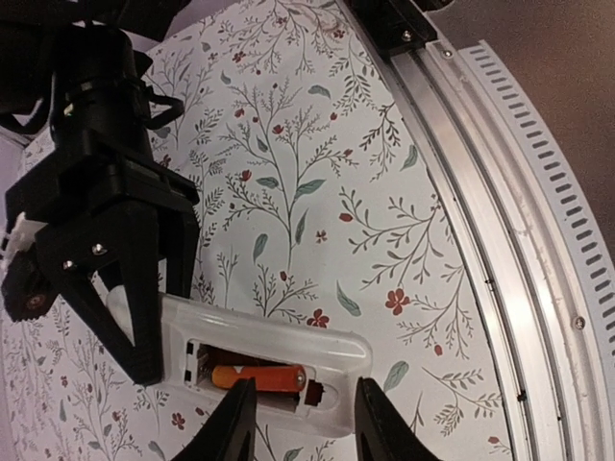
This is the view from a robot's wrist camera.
The spot at pixel x=483, y=333 is how far from the camera?
a. 4.7 inches
b. 8.2 inches
b.
how far apart the spot at pixel x=507, y=285 and the spot at pixel x=409, y=41
a. 3.2 inches
b. 1.8 inches
c. 9.9 inches
d. 5.6 inches
c.
From the viewpoint of this shot, is the spot at pixel x=150, y=315 under 10 inches away?
a. Yes
b. No
a.
So how much further back is the spot at pixel x=558, y=177 than the spot at pixel x=354, y=351, then?
a. 8.3 inches
b. 3.9 inches
b.
Tell me if the spot at pixel x=507, y=285 is beyond 4 inches from the camera.
a. No
b. Yes
b.
